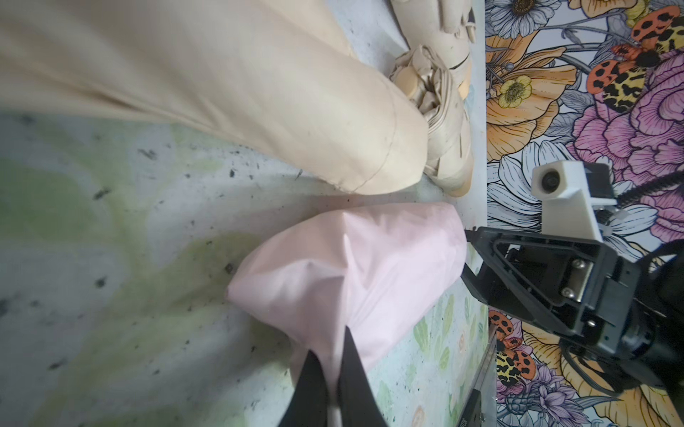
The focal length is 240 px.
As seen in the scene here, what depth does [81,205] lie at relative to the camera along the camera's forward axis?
2.42 inches

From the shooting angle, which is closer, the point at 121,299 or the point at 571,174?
the point at 121,299

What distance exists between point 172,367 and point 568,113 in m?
0.676

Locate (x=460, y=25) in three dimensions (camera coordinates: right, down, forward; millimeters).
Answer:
(97, -132, 185)

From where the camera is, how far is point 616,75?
425mm

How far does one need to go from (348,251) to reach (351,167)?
0.030m

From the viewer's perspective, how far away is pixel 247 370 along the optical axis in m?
0.095

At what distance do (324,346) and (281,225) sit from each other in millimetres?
50

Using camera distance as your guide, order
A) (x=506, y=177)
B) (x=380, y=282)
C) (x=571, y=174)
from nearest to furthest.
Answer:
(x=380, y=282), (x=571, y=174), (x=506, y=177)

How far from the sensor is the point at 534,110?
1.637 feet

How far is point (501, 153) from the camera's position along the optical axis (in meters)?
0.539

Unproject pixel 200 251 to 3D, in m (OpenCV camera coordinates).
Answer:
(-0.046, 0.015, 0.082)

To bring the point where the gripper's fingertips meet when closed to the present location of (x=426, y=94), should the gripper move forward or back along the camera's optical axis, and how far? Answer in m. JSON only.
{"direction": "forward", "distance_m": 0.052}

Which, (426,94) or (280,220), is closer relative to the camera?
(280,220)

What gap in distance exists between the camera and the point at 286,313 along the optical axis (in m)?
0.080

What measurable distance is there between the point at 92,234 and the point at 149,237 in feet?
0.040

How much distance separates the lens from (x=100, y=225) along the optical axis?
0.064 meters

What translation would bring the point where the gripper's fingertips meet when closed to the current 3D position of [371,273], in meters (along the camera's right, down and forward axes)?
(0.014, -0.025, 0.000)

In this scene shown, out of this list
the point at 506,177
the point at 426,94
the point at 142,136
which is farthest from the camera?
the point at 506,177

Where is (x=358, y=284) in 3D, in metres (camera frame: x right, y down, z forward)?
(0.009, 0.027, 0.089)

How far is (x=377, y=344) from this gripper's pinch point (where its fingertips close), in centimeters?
1.8

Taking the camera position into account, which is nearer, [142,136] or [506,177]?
[142,136]

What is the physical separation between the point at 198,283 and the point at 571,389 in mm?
721

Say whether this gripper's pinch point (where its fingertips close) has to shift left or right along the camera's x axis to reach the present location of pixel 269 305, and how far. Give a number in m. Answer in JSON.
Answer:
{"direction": "left", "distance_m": 0.022}

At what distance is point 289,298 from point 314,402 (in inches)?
1.11

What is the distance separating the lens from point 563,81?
0.469m

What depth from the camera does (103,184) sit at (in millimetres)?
65
